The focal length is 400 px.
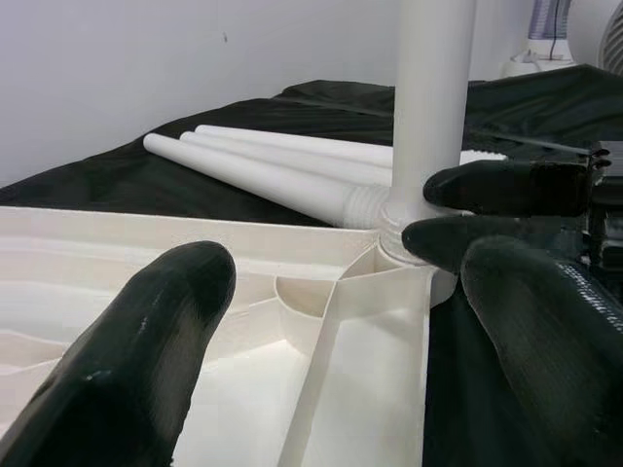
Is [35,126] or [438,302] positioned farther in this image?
[35,126]

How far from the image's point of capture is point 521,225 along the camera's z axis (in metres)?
0.149

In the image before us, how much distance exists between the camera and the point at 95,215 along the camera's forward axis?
0.977ft

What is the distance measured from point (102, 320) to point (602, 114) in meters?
0.564

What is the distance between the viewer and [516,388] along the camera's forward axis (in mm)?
78

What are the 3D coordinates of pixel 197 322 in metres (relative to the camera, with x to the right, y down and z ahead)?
(-0.023, 0.018, 0.077)

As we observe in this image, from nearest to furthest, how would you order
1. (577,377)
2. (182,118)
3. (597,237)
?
(577,377) < (597,237) < (182,118)

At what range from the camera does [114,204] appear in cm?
37.9

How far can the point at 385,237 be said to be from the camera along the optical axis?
8.96 inches

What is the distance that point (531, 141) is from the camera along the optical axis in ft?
1.404

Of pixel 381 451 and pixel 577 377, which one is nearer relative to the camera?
pixel 577 377

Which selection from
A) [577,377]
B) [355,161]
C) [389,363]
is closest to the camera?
[577,377]

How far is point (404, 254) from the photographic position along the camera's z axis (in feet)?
0.719

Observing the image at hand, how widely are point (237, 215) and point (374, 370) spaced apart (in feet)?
0.683

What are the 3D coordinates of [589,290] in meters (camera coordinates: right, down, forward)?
(0.047, 0.010, 0.065)

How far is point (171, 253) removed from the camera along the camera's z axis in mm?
85

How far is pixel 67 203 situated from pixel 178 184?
10.9 centimetres

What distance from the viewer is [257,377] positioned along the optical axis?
19.4cm

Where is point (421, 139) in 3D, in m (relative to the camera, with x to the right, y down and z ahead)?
(0.053, -0.047, 0.195)

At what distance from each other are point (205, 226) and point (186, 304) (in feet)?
0.594

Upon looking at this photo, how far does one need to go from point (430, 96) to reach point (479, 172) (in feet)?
0.145

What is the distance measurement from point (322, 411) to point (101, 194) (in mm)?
341

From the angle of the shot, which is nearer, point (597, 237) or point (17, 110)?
point (597, 237)
